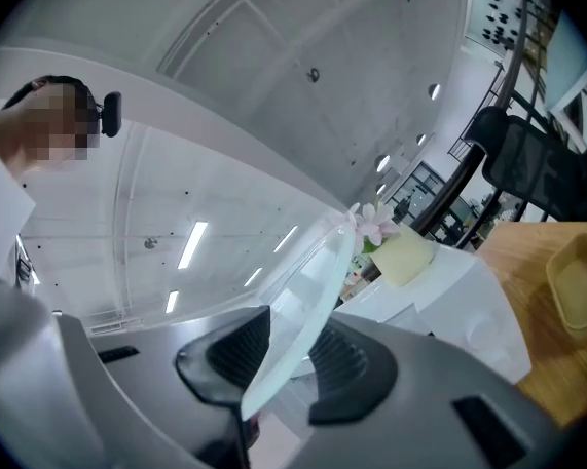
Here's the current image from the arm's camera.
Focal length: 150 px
The vector from the surface at (352, 101) to the surface at (406, 245) has a length of 332.8 centimetres.
From the viewpoint of this photo, the surface at (231, 142) is 91.3 centimetres away.
From where the picture was taken, the surface at (289, 179) is about 164.0 centimetres away.
